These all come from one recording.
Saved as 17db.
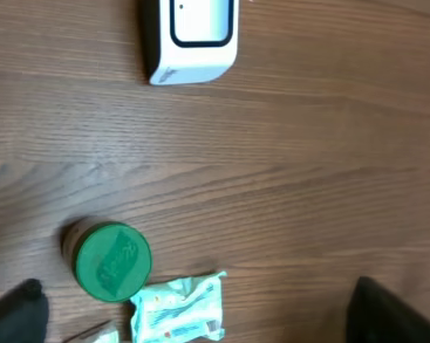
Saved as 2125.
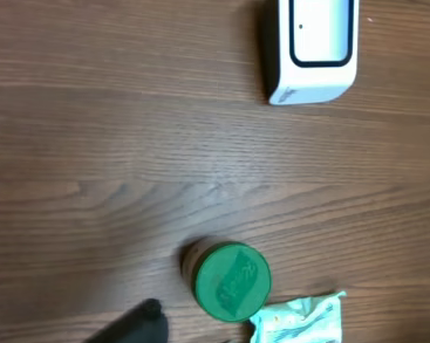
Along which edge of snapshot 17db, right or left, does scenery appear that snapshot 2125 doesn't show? right
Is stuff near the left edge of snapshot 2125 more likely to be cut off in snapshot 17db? yes
